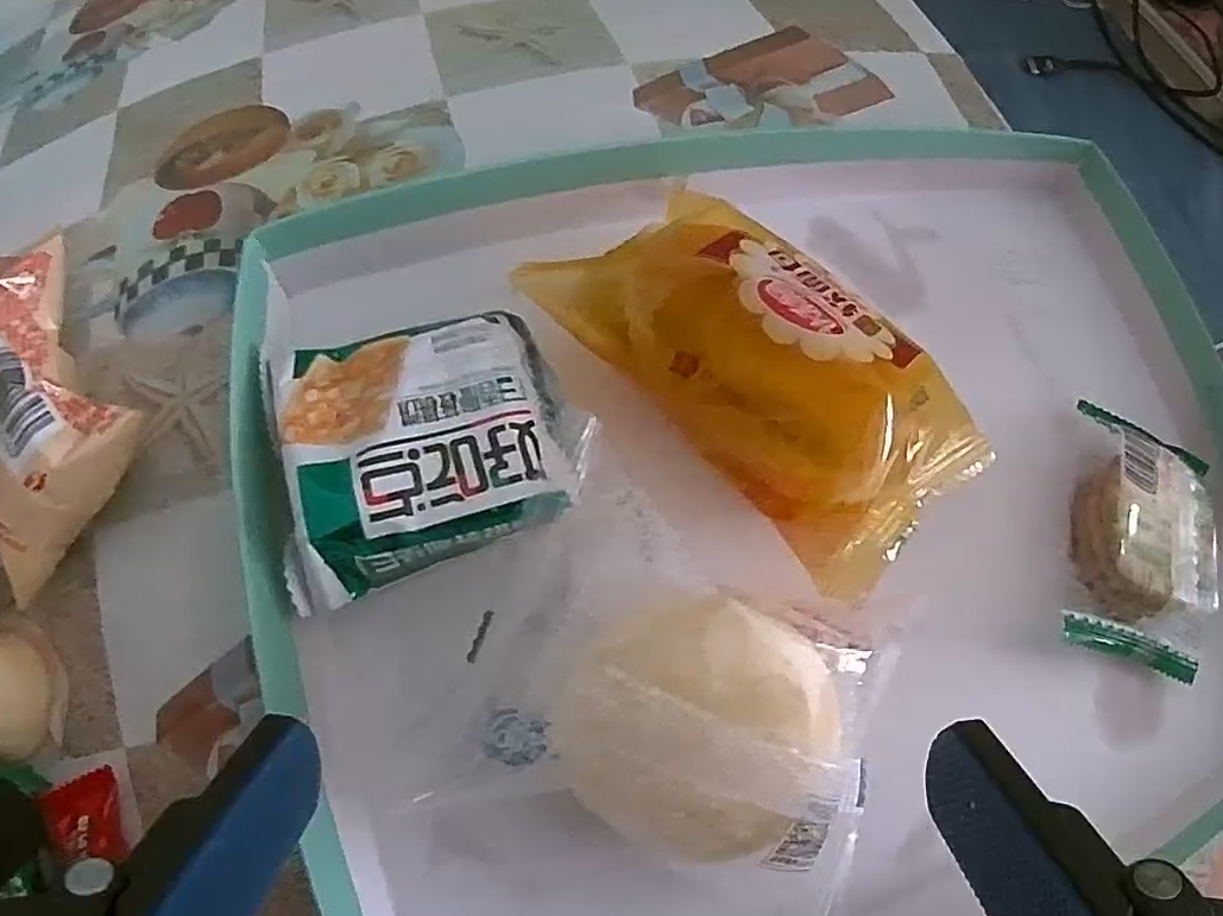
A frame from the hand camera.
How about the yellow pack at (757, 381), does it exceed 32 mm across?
Yes.

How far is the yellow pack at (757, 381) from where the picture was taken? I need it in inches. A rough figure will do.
The distance from the camera to the yellow pack at (757, 381) is 6 in.

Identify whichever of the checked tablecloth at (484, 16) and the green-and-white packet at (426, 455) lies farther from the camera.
Ranking the checked tablecloth at (484, 16) and the green-and-white packet at (426, 455) by depth, the farther comes out as the checked tablecloth.

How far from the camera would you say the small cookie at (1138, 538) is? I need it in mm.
The range from the camera to the small cookie at (1138, 538) is 166 mm.

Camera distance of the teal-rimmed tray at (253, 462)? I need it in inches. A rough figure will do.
The distance between the lens and the teal-rimmed tray at (253, 462) is 6 in.

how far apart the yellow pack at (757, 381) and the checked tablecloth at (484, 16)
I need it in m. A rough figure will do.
Measured point to point, the yellow pack at (757, 381) and the checked tablecloth at (484, 16) are 0.20 m apart.

